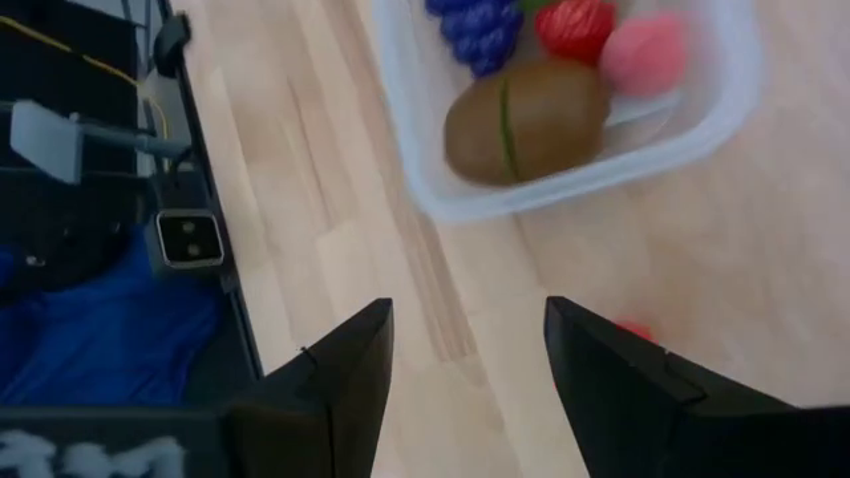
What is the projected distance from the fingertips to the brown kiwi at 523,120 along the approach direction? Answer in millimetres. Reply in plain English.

Approx. 71 mm.

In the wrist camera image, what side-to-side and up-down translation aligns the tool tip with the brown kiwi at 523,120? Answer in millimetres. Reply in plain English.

That's 26 mm right and 42 mm up.

